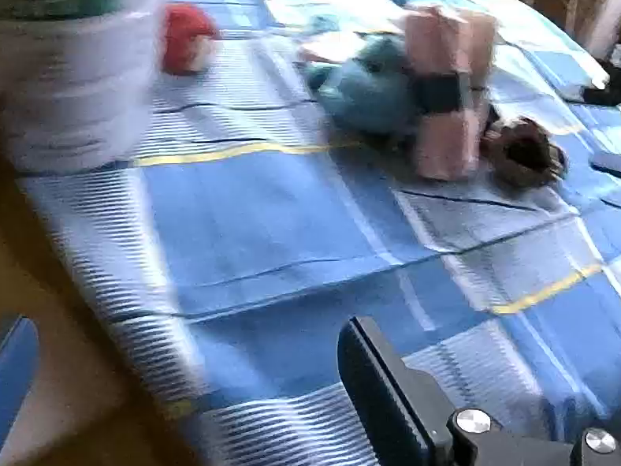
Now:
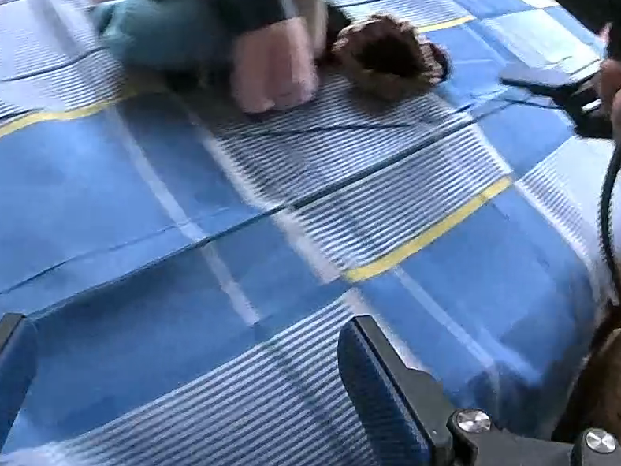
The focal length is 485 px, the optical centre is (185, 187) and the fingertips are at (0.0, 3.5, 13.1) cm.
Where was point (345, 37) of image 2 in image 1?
[498, 131]
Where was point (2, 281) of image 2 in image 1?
[247, 268]
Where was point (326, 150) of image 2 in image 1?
[476, 217]
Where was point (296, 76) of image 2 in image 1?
[464, 156]
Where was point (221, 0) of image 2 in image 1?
[418, 84]
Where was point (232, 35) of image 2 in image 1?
[419, 113]
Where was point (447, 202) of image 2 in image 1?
[556, 272]
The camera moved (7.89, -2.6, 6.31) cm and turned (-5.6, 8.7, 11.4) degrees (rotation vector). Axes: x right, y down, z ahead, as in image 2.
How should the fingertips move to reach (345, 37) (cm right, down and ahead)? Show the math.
Same point in image 1: (498, 131)
Lens distortion: too large to triangulate
Depth ≈ 29.2 cm
Right of the camera ≈ 10.4 cm
Down from the camera ≈ -9.8 cm
Offset = (right, down, depth) - fingertips = (10.4, -9.8, 29.2) - (0.0, 3.5, 13.1) = (10.4, -13.3, 16.1) cm
Between the fingers? no
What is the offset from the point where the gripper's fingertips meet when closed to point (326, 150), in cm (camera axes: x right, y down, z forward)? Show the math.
Same point in image 1: (476, 217)
Lens distortion: too large to triangulate
Depth ≈ 26.7 cm
Right of the camera ≈ 8.0 cm
Down from the camera ≈ -2.1 cm
Offset = (right, down, depth) - fingertips = (8.0, -2.1, 26.7) - (0.0, 3.5, 13.1) = (8.0, -5.6, 13.6) cm
Between the fingers? no
